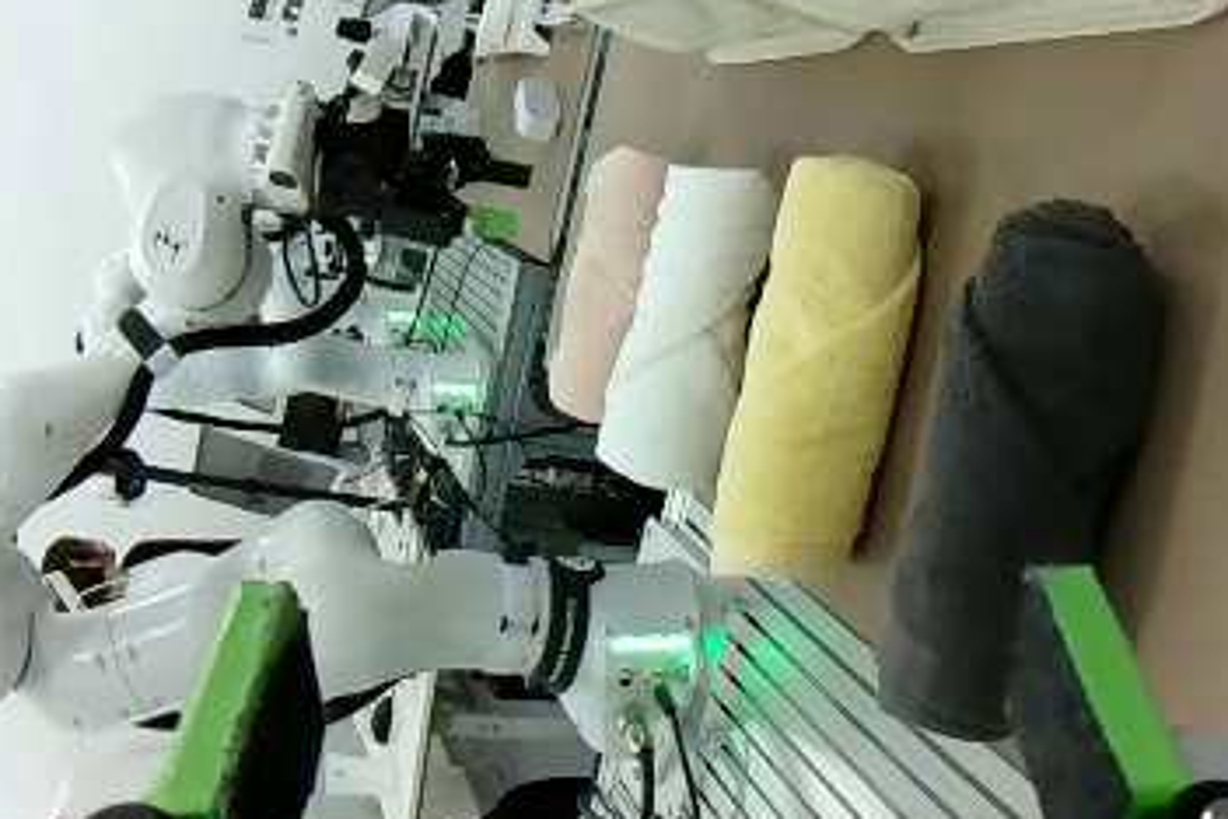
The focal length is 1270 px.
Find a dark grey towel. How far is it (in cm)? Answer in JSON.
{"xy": [1051, 362], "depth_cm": 45.6}
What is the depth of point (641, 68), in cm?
120.3
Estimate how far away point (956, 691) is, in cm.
46.4
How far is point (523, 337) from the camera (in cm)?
216.2
